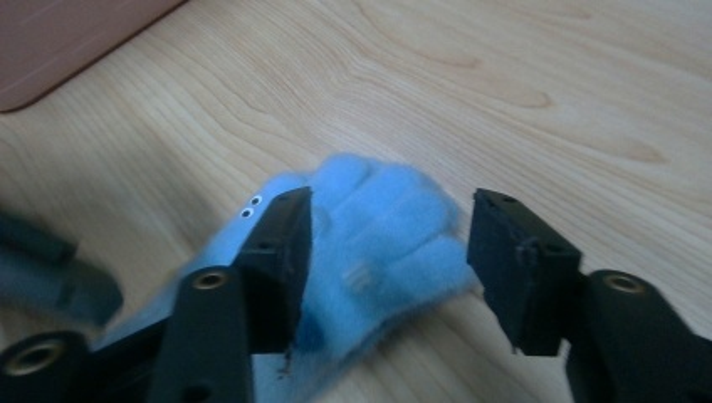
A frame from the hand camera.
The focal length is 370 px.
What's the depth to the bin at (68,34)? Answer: approx. 8.7 inches
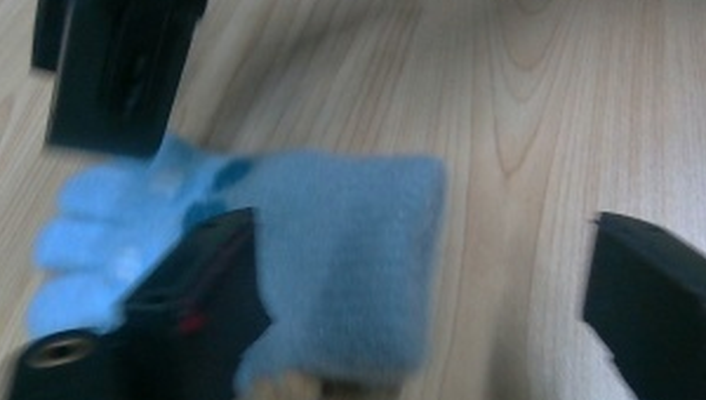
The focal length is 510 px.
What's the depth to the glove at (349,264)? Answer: approx. 5.1 inches
